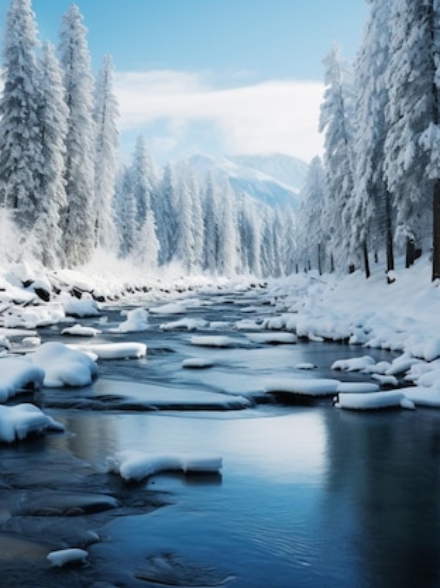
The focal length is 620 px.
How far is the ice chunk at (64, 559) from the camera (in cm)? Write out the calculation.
Endpoints: (47, 561), (88, 553)
True size ≈ 38.2 cm
Size in the image = sqrt((88 - 47)^2 + (561 - 553)^2) = 42 px
Depth = focal length * true size / size in the image = 620 * 38.2 / 42 = 563.9 cm
